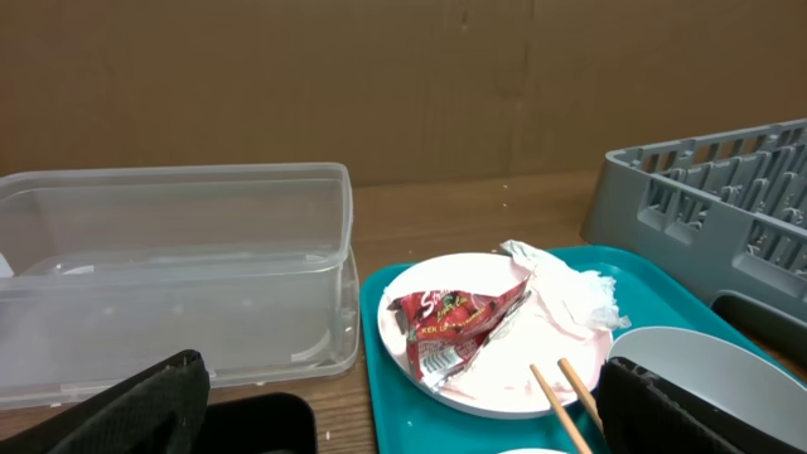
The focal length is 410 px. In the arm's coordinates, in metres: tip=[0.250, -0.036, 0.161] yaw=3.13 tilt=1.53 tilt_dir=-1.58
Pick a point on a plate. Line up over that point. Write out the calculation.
Plate: at (505, 367)
Where the gripper would land: below the image
Gap right in the image ≈ 0.080 m
Gap up in the image ≈ 0.156 m
Image right, in the arm's axes = (cos(yaw), sin(yaw)) = (cos(3.13), sin(3.13)) = (-1.000, 0.012)
Image up, in the arm's axes = (-sin(yaw), cos(yaw)) = (-0.012, -1.000)
Move = gap right × image right + gap up × image up = 0.080 × (-1.000, 0.012) + 0.156 × (-0.012, -1.000) = (-0.082, -0.155) m
New position = tip + move = (0.250, -0.036) + (-0.082, -0.155) = (0.168, -0.191) m
Distance to move = √((-0.082)² + (-0.155)²) = 0.175 m
Already lined up (within 0.02 m)? 0.175 ≥ 0.02, so no
